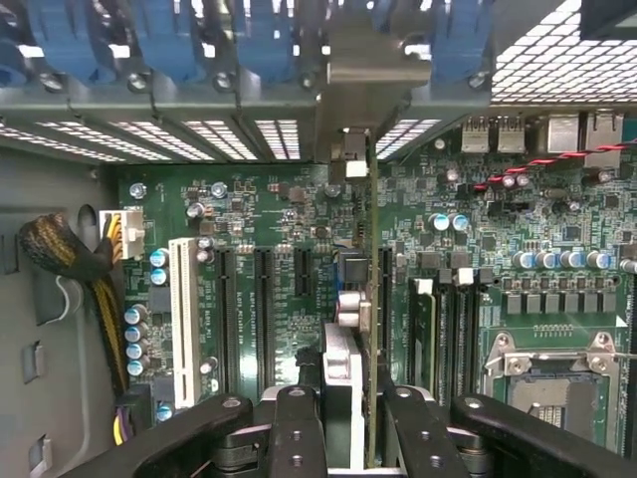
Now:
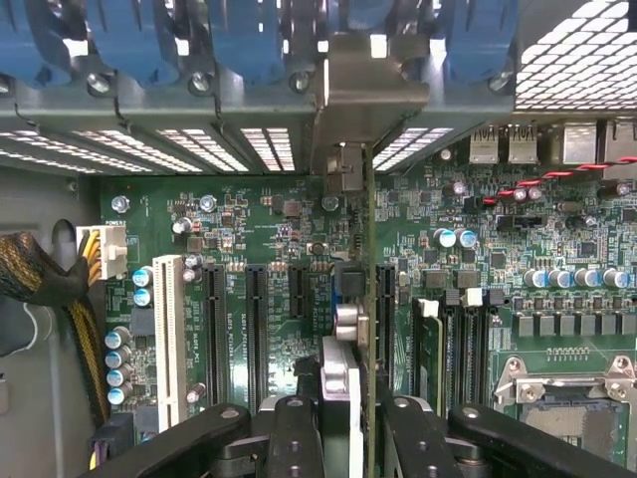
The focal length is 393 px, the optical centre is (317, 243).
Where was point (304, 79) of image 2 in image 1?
[311, 78]
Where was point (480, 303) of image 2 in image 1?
[471, 281]
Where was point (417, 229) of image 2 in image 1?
[413, 214]
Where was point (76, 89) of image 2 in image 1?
[118, 86]
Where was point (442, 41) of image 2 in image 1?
[428, 45]
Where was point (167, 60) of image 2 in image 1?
[198, 62]
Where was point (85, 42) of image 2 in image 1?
[126, 46]
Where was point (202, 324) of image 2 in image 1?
[214, 301]
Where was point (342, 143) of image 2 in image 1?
[346, 129]
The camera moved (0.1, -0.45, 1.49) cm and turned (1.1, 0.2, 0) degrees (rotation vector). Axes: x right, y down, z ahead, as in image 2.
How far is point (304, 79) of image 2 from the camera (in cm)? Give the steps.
Match in image 1: (311, 78)
Lens distortion: small
With the camera's turn undone = (311, 78) rotated by (-1.1, -0.2, 0) degrees = (310, 87)
Parallax in y = 87 − 79 = 8 px, too small to triangulate
Depth by eye ≈ 7.9 cm
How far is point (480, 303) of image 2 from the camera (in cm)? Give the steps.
Match in image 1: (471, 281)
Lens distortion: small
With the camera's turn undone = (471, 281) rotated by (-1.1, -0.2, 0) degrees = (470, 289)
Parallax in y = 289 − 303 = -14 px
Pixels from centre = 289 − 243 = 46 px
Depth = (focal length × move down − pixels from centre × move ahead) / parallax = (393 × (-0.45) − 46 × 1.49) / (-14) = (-176.85 − 68.54) / (-14) = -245.39 / (-14) = 17.5 cm
